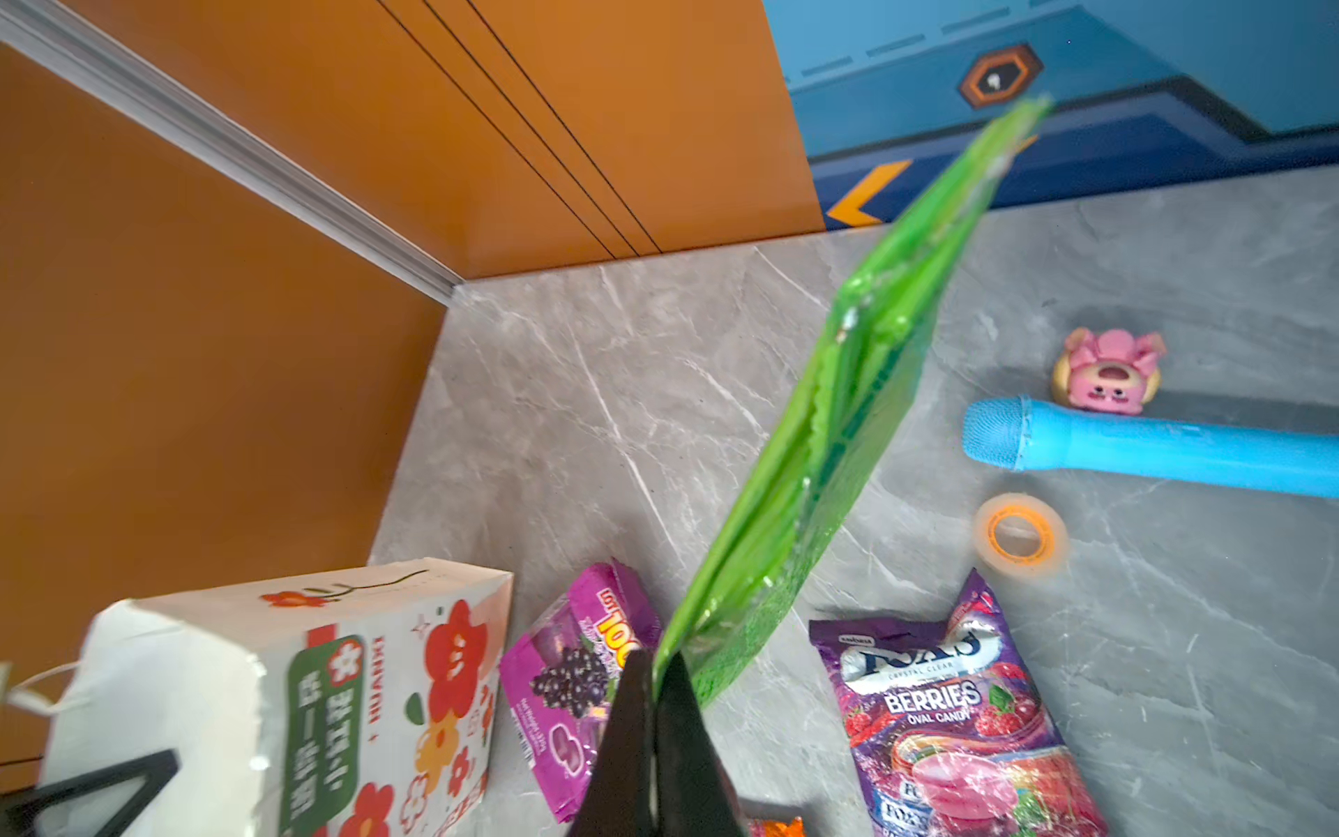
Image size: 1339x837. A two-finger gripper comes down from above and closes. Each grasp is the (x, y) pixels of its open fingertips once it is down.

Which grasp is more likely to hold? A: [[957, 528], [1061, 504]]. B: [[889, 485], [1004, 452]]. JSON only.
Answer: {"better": "A", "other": "misses"}

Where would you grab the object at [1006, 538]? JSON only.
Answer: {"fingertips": [[971, 493], [1067, 587]]}

